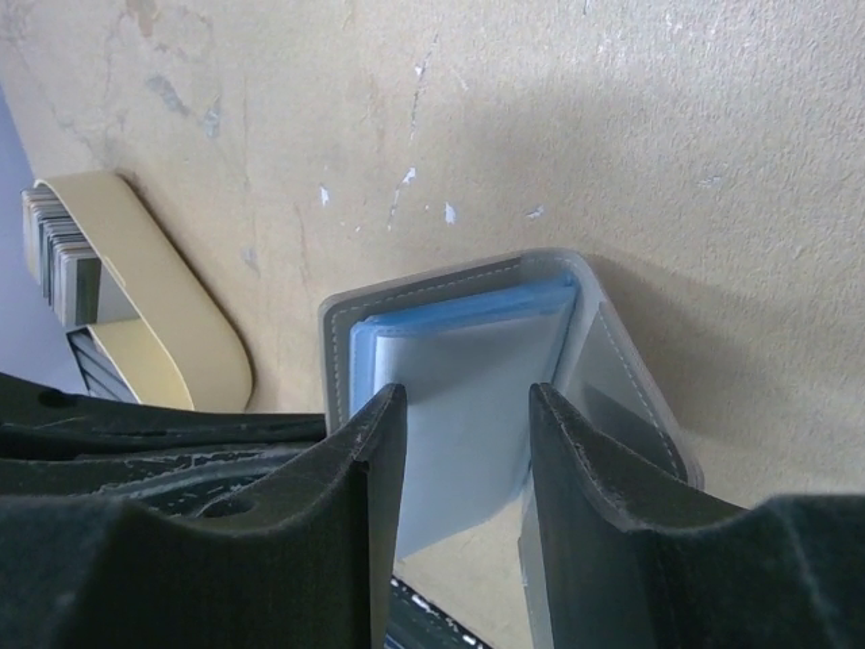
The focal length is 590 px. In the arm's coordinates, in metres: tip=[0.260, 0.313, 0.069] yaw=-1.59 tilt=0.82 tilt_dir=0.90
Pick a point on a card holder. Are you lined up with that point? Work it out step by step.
Card holder: at (603, 379)
Going straight down, the gripper lands at: (478, 387)
Offset right in the picture ≈ 0.026 m
Offset up in the picture ≈ 0.004 m
Picture right, in the arm's axes = (cos(yaw), sin(yaw)) = (cos(-1.59), sin(-1.59)) = (-0.019, -1.000)
Picture up, in the arm's axes = (-sin(yaw), cos(yaw)) = (1.000, -0.019)
Move = offset right * picture right + offset up * picture up = 0.026 * (-0.019, -1.000) + 0.004 * (1.000, -0.019) = (0.004, -0.026) m
Goal = tip + move = (0.260, 0.313) + (0.004, -0.026) = (0.264, 0.287) m
Distance to move = sqrt(0.004^2 + (-0.026)^2) = 0.026 m
Lined up (within 0.02 m)? 0.026 >= 0.02, so no
